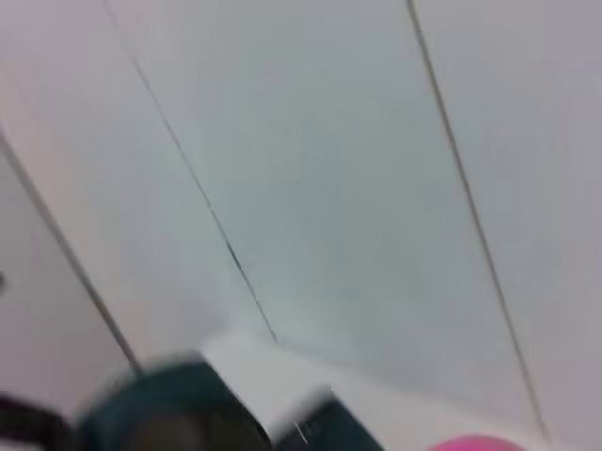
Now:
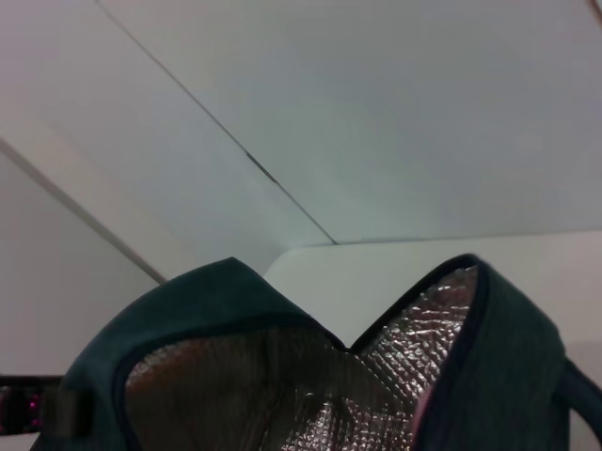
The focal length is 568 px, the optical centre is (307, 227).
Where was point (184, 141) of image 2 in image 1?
[162, 191]
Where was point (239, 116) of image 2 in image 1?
[217, 194]
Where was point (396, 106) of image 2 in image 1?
[337, 237]
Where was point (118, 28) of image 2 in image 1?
[144, 98]
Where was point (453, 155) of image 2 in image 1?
[368, 283]
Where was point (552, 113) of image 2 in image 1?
[437, 283]
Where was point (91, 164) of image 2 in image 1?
[64, 172]
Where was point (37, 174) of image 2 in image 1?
[2, 155]
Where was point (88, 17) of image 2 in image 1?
[122, 80]
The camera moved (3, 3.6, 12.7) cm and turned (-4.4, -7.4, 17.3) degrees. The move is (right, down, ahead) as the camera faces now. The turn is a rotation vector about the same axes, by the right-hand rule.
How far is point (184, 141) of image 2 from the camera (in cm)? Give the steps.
Match in image 1: (162, 191)
Lens distortion: small
With the camera's turn undone = (162, 191) rotated by (4.4, 7.4, -17.3) degrees = (226, 182)
Parallax in x = 226 - 184 = 42 px
Pixels from centre = 226 - 307 = -81 px
Depth = (focal length * move right - pixels from centre * move ahead) / parallax = (568 * 3 - (-81) * 12.7) / 42 = (1704 - (-1028.7)) / 42 = 2732.7 / 42 = 65.1 cm
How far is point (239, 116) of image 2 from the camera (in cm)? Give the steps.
Match in image 1: (217, 194)
Lens distortion: small
With the camera's turn undone = (217, 194) rotated by (4.4, 7.4, -17.3) degrees = (278, 168)
Parallax in y = 168 - 116 = 52 px
Pixels from centre = 168 - 227 = -59 px
Depth = (focal length * move down - pixels from centre * move ahead) / parallax = (568 * 3.6 - (-59) * 12.7) / 52 = (2044.8 - (-749.3)) / 52 = 2794.1 / 52 = 53.7 cm
